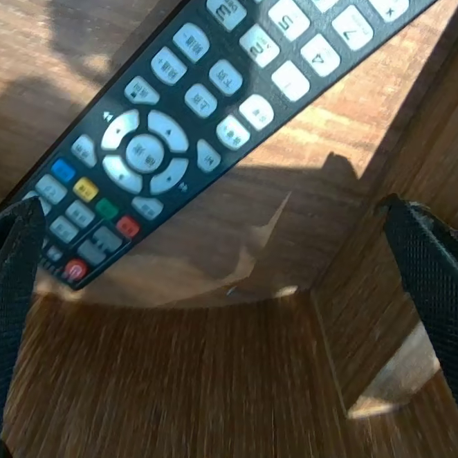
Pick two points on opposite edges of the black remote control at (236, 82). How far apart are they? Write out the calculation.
Physical size ~ 4.7 cm
Endpoints: (176, 8), (275, 130)
Size in the image = sqrt((275 - 176)**2 + (130 - 8)**2) = 157 px
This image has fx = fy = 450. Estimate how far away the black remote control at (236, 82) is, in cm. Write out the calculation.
Depth = focal length * physical size / size in the image = 450 * 4.7 / 157 = 13.5 cm
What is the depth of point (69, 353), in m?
0.184
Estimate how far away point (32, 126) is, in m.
0.170
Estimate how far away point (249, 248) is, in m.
0.182
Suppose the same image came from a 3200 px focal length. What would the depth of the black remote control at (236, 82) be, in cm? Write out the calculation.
Depth = focal length * physical size / size in the image = 3200 * 4.7 / 157 = 95.8 cm
